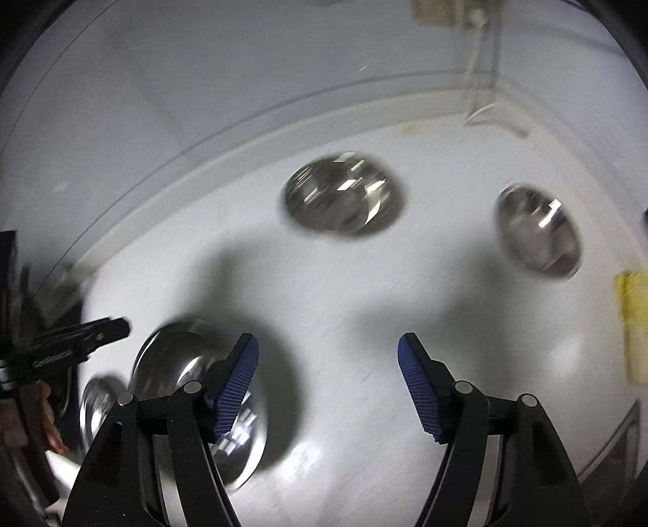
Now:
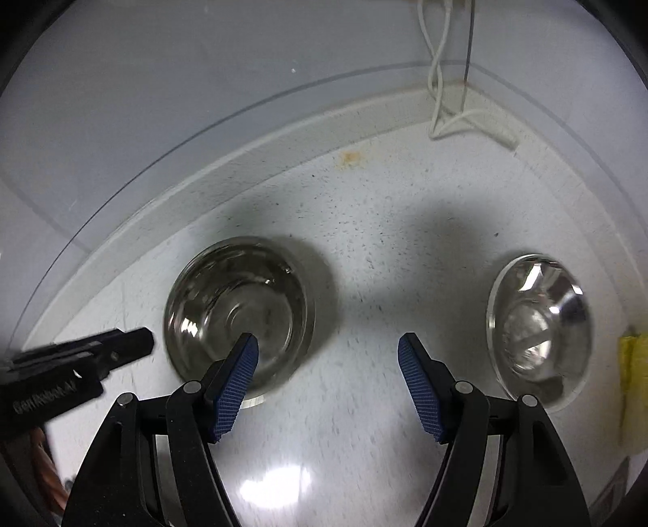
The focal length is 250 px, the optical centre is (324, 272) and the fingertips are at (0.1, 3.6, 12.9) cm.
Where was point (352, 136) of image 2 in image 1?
[411, 115]
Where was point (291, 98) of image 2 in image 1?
[373, 83]
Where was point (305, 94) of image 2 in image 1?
[382, 82]
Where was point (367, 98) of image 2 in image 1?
[422, 91]
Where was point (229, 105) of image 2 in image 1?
[334, 80]
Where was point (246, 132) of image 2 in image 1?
[343, 100]
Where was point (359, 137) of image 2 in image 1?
[416, 116]
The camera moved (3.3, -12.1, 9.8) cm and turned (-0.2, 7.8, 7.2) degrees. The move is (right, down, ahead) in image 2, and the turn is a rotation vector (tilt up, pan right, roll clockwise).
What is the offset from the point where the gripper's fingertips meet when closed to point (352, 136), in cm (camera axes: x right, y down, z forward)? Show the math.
In image 1: (411, 115)
Lens distortion: too large to triangulate
Depth by eye: about 26.2 cm
Right of the camera: about 3.2 cm
Down from the camera: about -16.1 cm
Offset = (right, down, depth) - fingertips = (3.2, -16.1, 26.2) - (0.1, 3.6, 12.9) = (3.1, -19.7, 13.3) cm
Would closing now pinch that exact spot? no
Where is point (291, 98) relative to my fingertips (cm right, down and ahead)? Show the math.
In image 1: (373, 83)
Lens distortion: too large to triangulate
Depth by eye: about 20.0 cm
Right of the camera: about -3.3 cm
Down from the camera: about -17.1 cm
Offset = (right, down, depth) - fingertips = (-3.3, -17.1, 20.0) - (0.1, 3.6, 12.9) = (-3.4, -20.7, 7.1) cm
Would closing now pinch that exact spot? no
